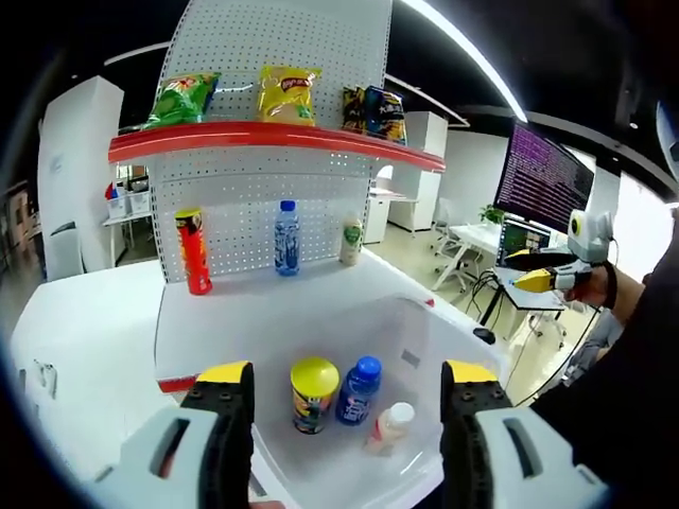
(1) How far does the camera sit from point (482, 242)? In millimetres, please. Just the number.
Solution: 1926
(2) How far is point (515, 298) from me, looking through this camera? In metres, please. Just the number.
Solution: 0.644
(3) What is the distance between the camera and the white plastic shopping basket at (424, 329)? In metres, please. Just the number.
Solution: 0.442
